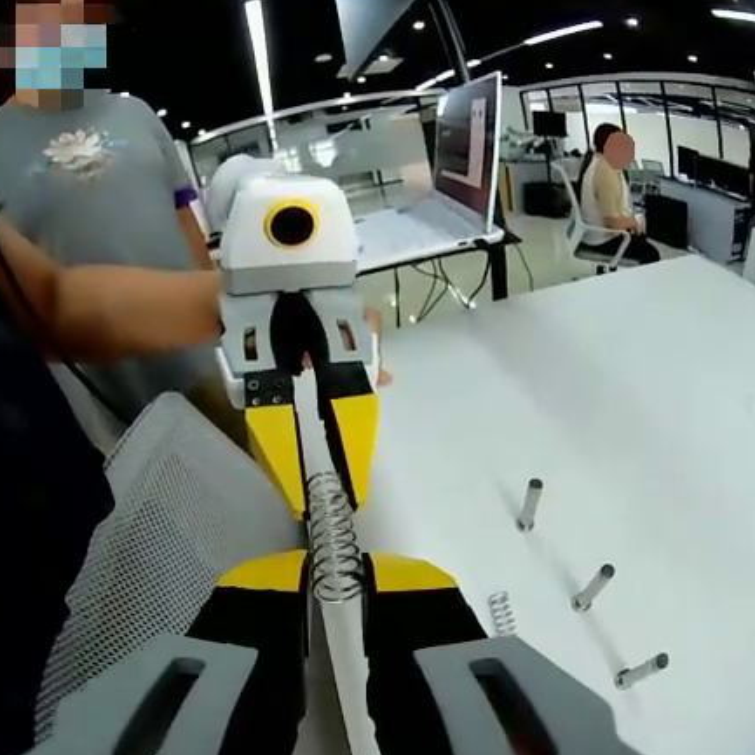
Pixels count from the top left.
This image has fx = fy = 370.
Q: Suppose the bare metal pin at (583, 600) were placed in the spring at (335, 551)'s spot. Would it appear larger in the camera image than it does now?
A: yes
Q: Which border of the image, left or right, is farther from the bare metal pin?
A: left
Q: To slide the bare metal pin toward the centre of the photo, which side of it should you push on, left or right?
A: right
Q: If depth keying removed only the more distant of the bare metal pin and the spring, would the spring stay in the picture?
A: yes
